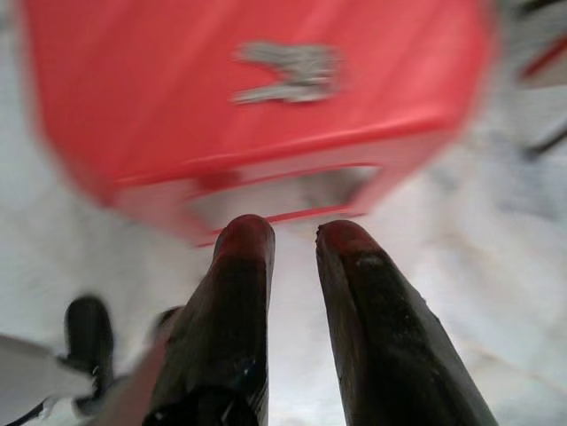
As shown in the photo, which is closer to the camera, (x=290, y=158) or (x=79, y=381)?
(x=290, y=158)

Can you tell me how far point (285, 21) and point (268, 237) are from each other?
0.161 m

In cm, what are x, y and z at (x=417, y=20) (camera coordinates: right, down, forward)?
(8.0, -11.2, 20.9)

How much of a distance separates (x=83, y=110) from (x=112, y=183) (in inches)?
1.78

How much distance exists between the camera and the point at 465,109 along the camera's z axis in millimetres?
208

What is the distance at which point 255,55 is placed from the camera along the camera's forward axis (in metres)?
0.204

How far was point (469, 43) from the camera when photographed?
21.1cm

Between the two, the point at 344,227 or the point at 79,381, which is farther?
the point at 79,381

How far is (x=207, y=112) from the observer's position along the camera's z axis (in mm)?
204

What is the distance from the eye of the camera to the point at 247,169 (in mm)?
212

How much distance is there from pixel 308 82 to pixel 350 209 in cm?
36.8

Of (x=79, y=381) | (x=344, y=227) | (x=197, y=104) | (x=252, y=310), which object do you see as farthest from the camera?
(x=79, y=381)

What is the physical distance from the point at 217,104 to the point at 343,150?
0.255 feet

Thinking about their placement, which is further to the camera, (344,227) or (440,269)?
(440,269)

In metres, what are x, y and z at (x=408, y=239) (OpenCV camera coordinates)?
(0.234, 0.053, 0.659)

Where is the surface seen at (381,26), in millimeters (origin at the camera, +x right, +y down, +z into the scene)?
(58, -108, 208)

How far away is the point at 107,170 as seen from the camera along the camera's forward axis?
20.4 cm

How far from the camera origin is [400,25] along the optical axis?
0.684 ft

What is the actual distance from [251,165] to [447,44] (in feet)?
0.448

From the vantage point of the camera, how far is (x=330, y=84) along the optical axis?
0.205 metres

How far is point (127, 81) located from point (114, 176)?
55mm

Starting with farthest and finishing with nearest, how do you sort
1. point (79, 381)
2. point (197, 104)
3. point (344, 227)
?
1. point (79, 381)
2. point (197, 104)
3. point (344, 227)

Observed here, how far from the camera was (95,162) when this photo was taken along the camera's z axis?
8.05 inches
